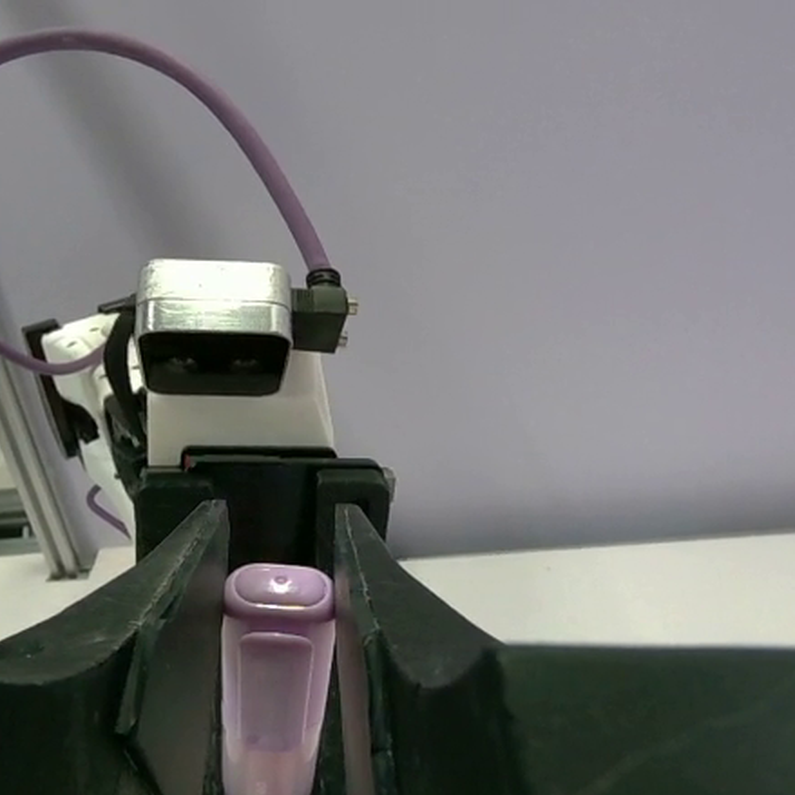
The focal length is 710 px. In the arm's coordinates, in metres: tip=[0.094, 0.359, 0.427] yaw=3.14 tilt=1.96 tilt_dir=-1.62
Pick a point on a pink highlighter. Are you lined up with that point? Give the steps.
Pink highlighter: pixel (277, 605)
Going straight down, the gripper lands at: (324, 785)
Gap right in the picture ≈ -0.001 m
Gap up in the picture ≈ -0.018 m, ignoring height (the point only appears above the landing spot because of the viewpoint)
Picture right, in the arm's axes = (cos(yaw), sin(yaw)) = (cos(3.14), sin(3.14)) = (-1.000, 0.002)
Picture up, in the arm's axes = (-sin(yaw), cos(yaw)) = (-0.002, -1.000)
Move = gap right × picture right + gap up × picture up = -0.001 × (-1.000, 0.002) + (-0.018) × (-0.002, -1.000) = (0.001, 0.018) m
Goal = tip + move = (0.094, 0.359) + (0.001, 0.018) = (0.095, 0.377) m
Distance to move = √(0.001² + 0.018²) = 0.018 m
Lined up (within 0.02 m)? 0.018 < 0.02, so yes
